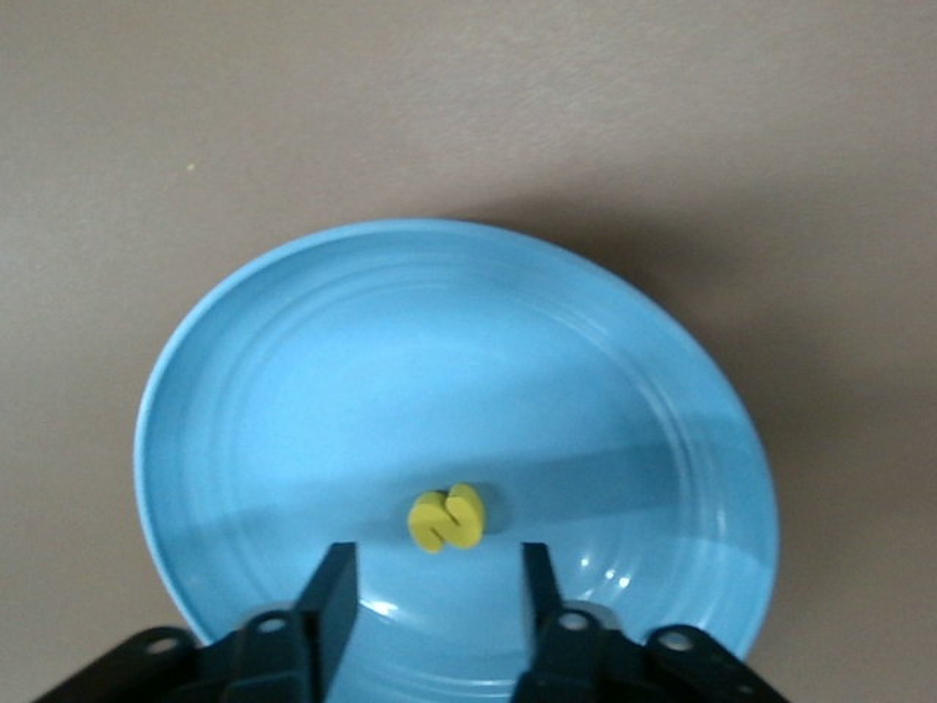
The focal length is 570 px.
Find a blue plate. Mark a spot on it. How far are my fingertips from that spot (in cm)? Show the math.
Where the fingertips would meet: pixel (437, 572), depth ~ 16.4 cm
Blue plate: pixel (262, 381), depth ~ 17.9 cm
Ahead = object depth - fingertip depth = 17.9 - 16.4 = 1.5 cm
Right of the fingertips ~ -5.6 cm
Down from the fingertips ~ -5.5 cm
Total distance = sqrt(ahead**2 + right**2 + down**2) = sqrt(1.5**2 + (-5.6)**2 + (-5.5)**2) = 8.0 cm
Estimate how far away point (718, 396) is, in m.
0.143
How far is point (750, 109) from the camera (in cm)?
14.2
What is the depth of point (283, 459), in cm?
19.0
